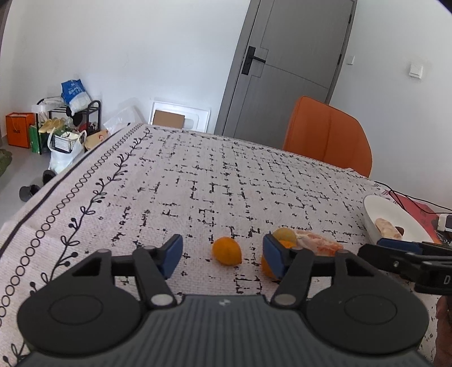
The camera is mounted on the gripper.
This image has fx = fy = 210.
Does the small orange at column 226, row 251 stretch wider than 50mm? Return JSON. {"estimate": false}
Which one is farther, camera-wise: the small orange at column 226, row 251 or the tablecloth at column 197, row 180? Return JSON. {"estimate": "tablecloth"}
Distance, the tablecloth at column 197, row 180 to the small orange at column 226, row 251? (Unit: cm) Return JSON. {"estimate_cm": 12.8}
